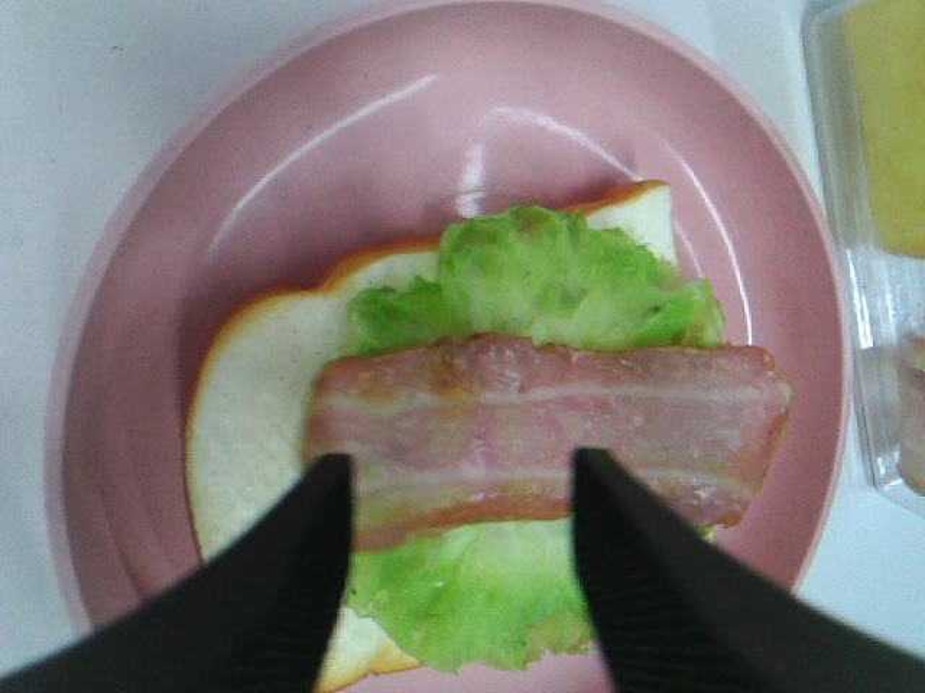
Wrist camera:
Q1. Would a 1 inch advance of the TCP along its approach vector fall short of the flat-lying bacon located at (x=549, y=419)?
A1. Yes.

Q2. Where is the flat-lying bacon located at (x=549, y=419) left-right relative to the gripper fingers, and how far?
A2. 0.9 inches to the right.

